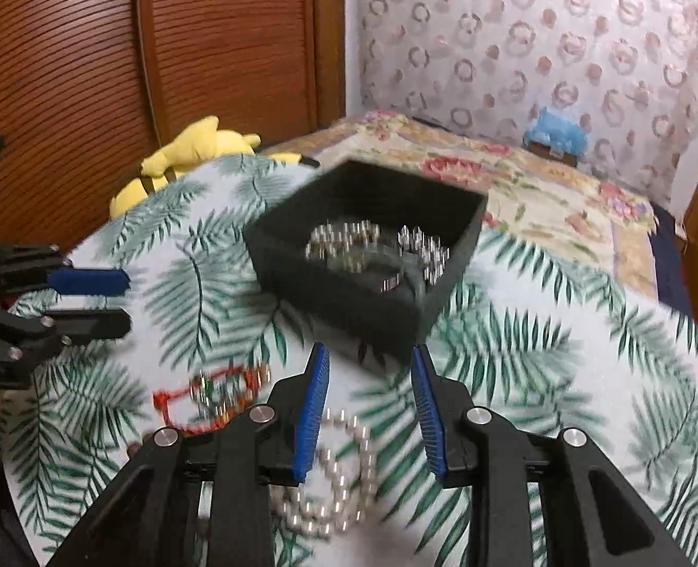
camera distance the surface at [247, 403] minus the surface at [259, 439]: 10 cm
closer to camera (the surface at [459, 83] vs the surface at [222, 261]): the surface at [222, 261]
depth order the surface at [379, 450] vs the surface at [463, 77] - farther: the surface at [463, 77]
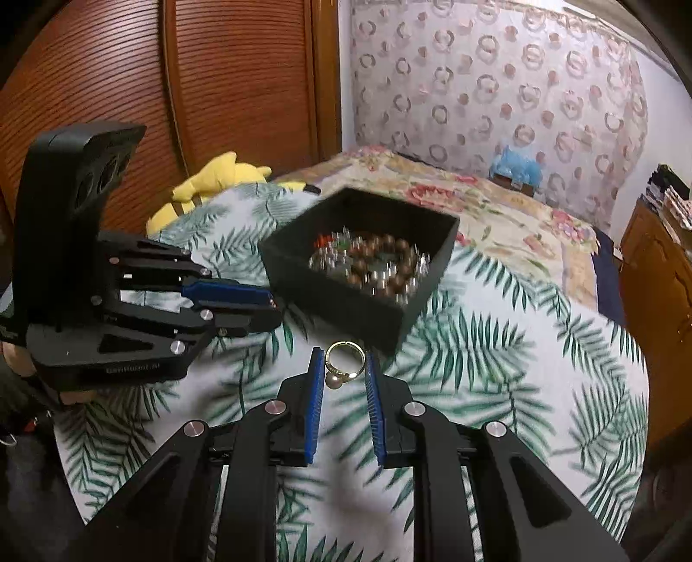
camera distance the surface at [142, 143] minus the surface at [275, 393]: 43 cm
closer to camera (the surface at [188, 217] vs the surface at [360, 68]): the surface at [188, 217]
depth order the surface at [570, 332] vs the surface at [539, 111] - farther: the surface at [539, 111]
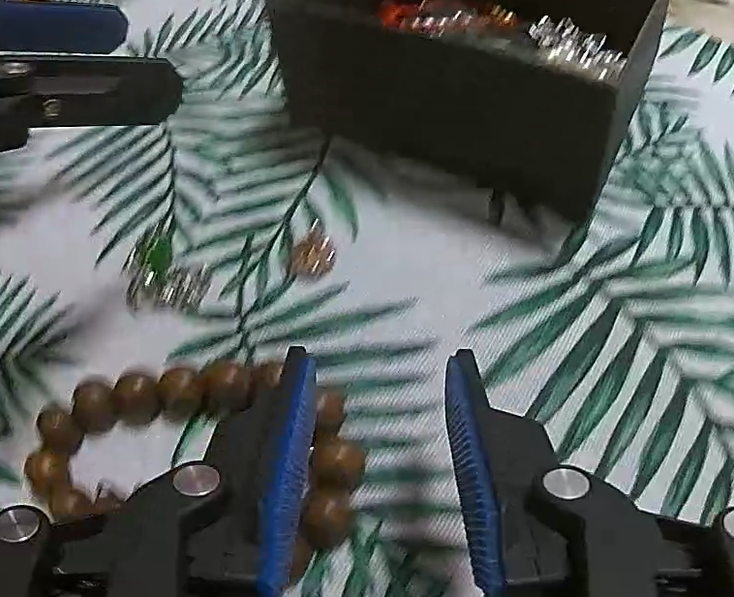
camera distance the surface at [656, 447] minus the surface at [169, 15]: -17 cm
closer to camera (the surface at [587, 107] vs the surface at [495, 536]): the surface at [495, 536]
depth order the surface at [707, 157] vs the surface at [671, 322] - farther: the surface at [707, 157]
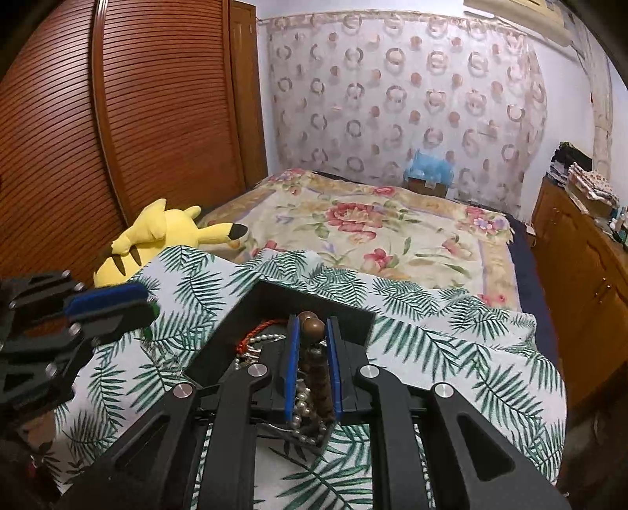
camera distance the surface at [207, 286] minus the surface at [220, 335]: 12 cm
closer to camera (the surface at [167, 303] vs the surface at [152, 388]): the surface at [152, 388]
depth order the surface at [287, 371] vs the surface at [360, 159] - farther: the surface at [360, 159]
